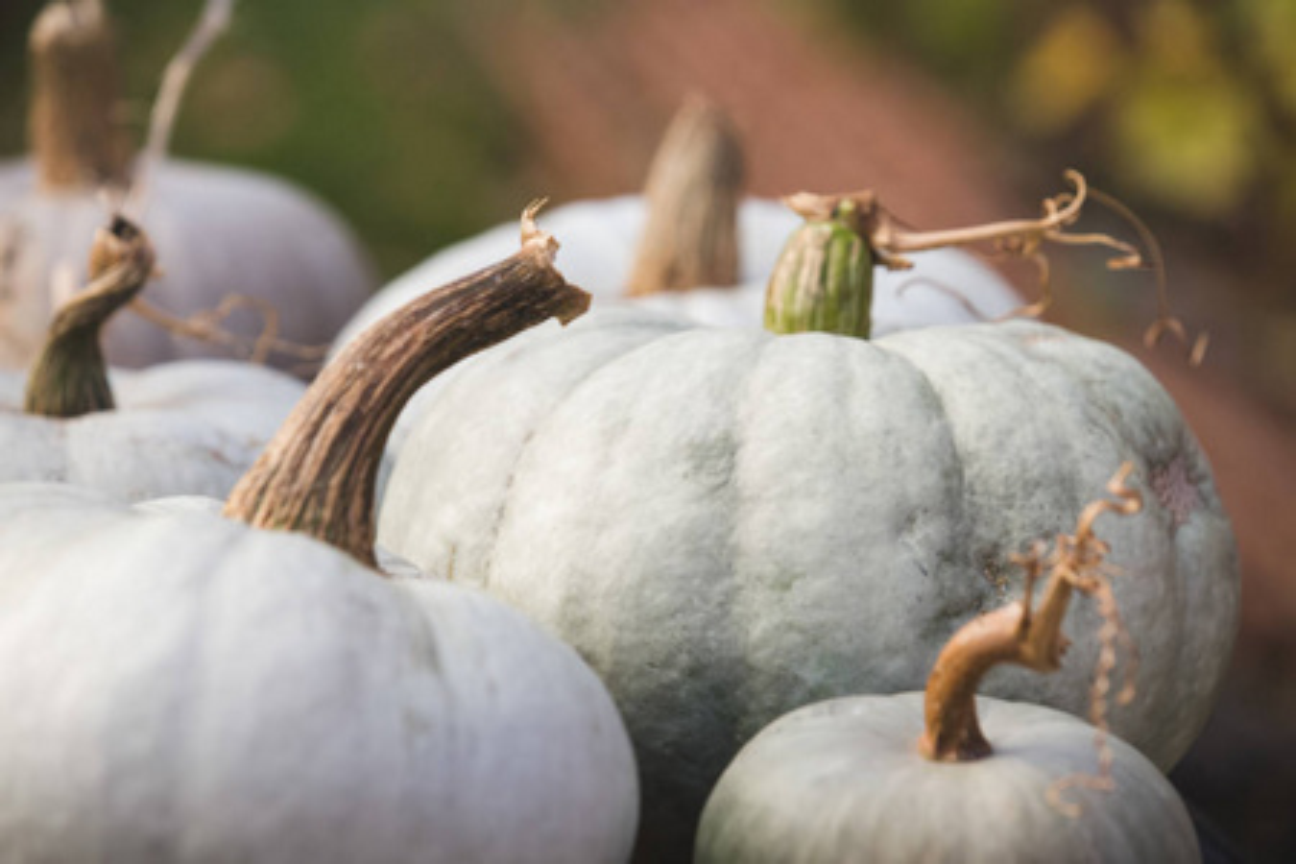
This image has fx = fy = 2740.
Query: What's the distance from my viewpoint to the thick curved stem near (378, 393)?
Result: 667 mm
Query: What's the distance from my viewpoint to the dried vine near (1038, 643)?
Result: 630 mm
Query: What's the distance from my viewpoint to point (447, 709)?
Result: 619 mm
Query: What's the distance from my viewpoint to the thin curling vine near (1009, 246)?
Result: 802 mm
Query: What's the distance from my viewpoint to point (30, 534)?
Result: 636 mm
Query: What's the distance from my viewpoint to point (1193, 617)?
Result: 769 mm
